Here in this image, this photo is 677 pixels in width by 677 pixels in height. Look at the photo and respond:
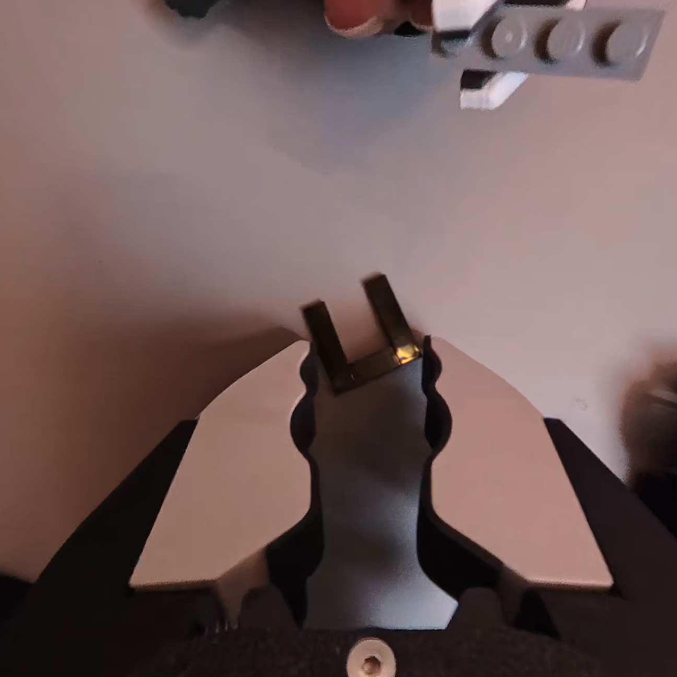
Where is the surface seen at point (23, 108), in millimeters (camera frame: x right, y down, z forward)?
(-110, -80, 165)

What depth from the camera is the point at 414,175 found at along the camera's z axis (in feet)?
0.51

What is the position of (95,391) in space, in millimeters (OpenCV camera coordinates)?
(-83, 19, 152)

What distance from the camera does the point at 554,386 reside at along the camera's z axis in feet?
0.47

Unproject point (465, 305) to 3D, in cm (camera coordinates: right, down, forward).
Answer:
(4.6, -1.1, 14.9)

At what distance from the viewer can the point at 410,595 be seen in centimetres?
13.7

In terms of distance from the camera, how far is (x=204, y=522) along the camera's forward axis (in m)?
0.07

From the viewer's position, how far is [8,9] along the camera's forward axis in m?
0.17

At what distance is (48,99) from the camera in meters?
0.16

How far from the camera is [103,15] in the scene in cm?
16.7

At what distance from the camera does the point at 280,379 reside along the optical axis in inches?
4.23

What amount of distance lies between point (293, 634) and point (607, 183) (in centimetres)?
17.2

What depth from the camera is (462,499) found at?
7.1cm
